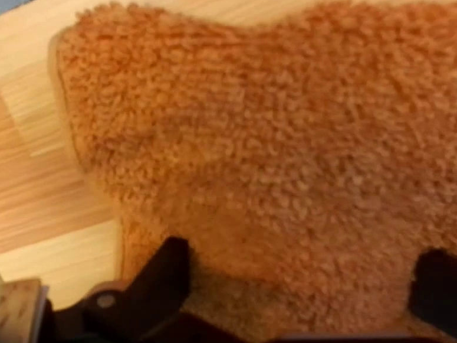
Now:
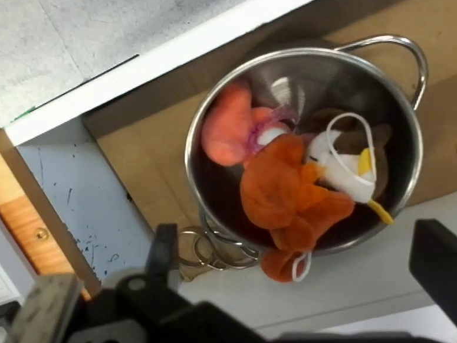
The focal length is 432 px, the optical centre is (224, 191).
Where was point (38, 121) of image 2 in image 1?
out of view
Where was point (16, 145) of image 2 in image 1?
out of view
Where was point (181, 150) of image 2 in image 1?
out of view
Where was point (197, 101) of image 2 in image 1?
out of view
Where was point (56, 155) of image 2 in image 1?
out of view
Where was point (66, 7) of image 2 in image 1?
out of view
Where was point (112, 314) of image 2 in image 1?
on the gripper
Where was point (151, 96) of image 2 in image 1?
out of view
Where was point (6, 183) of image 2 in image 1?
out of view
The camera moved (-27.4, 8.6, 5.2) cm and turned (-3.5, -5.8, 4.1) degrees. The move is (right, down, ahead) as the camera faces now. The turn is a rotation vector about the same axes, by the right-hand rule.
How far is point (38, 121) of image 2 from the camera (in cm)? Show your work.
In image 1: out of view, so can't triangulate
Depth by eye ≈ 22.7 cm
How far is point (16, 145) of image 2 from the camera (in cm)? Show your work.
In image 1: out of view, so can't triangulate
Depth by eye ≈ 23.4 cm
